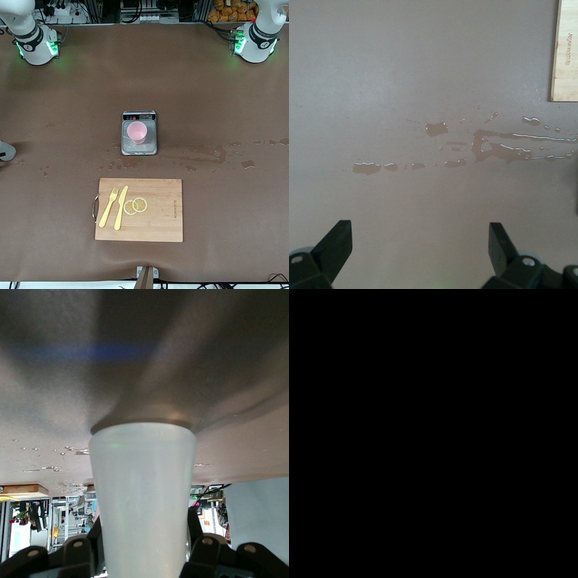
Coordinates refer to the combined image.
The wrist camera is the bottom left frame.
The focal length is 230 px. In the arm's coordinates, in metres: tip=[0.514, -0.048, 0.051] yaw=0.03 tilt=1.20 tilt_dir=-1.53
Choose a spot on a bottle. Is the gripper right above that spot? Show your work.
Bottle: pixel (142, 487)
Spot straight below the gripper: (146, 441)
Error right in the picture ~ 0.001 m
Error up in the picture ~ 0.052 m (measured parallel to the ground, though from here the point appears below the landing spot)
Picture right, in the arm's axes = (cos(yaw), sin(yaw)) = (cos(0.03), sin(0.03)) = (1.000, 0.030)
Picture up, in the arm's axes = (-sin(yaw), cos(yaw)) = (-0.030, 1.000)
Move = error right * picture right + error up * picture up = 0.001 * (1.000, 0.030) + 0.052 * (-0.030, 1.000) = (-0.001, 0.052) m
New position = tip + move = (0.514, -0.048) + (-0.001, 0.052) = (0.513, 0.004) m
Distance to move = sqrt((-0.001)**2 + 0.052**2) = 0.052 m
Lined up (within 0.02 m)? 0.052 >= 0.02, so no
